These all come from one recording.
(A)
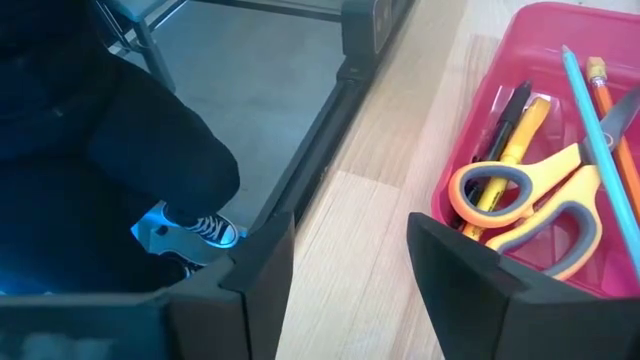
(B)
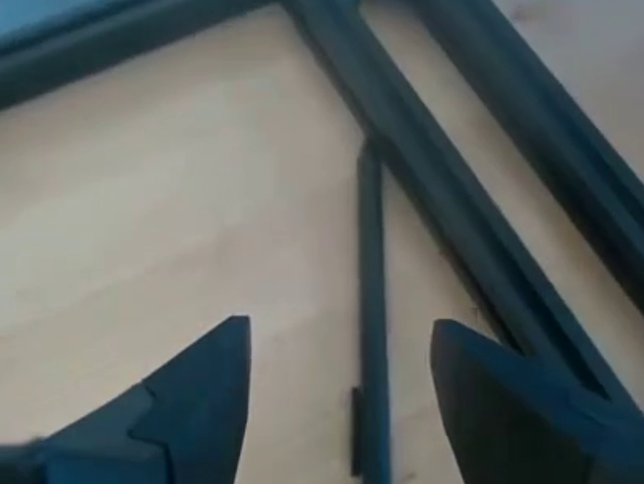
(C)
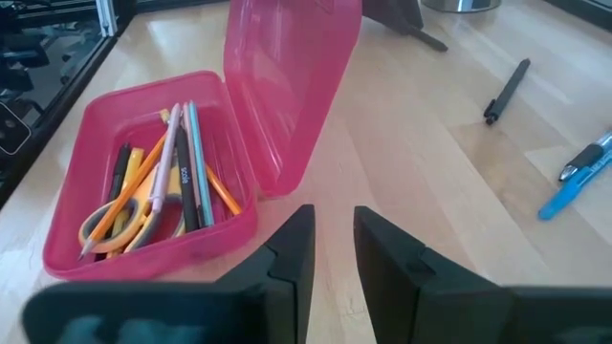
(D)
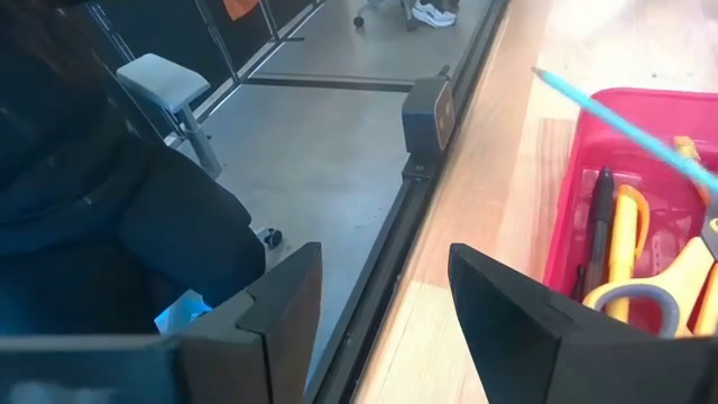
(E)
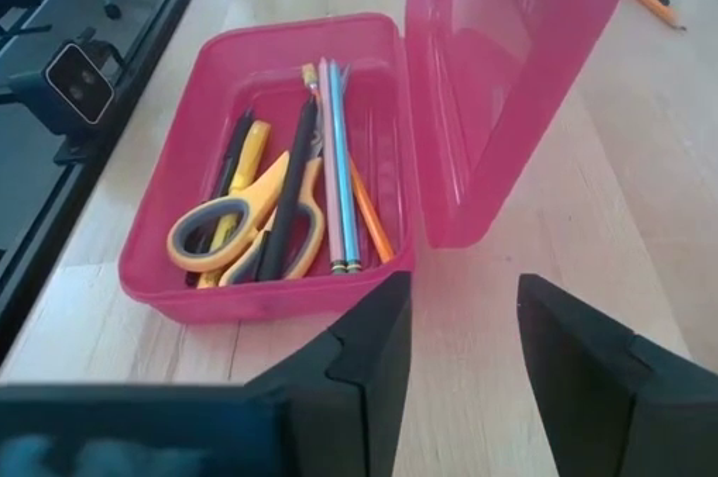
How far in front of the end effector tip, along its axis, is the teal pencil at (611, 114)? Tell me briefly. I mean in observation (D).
About 15.9 centimeters, forward only.
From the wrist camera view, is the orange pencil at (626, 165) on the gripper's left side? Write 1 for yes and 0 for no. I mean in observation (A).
0
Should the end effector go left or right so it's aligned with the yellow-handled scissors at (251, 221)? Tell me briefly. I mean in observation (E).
Easy: left.
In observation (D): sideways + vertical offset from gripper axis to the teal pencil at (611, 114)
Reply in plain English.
16.5 centimeters to the right and 2.6 centimeters up in the tool frame.
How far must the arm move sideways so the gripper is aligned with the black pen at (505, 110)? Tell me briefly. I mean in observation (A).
About 11.9 centimeters to the right, I think.
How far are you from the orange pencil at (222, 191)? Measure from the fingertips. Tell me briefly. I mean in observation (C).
roughly 16.7 centimeters
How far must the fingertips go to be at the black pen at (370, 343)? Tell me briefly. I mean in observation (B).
That's about 8.6 centimeters.
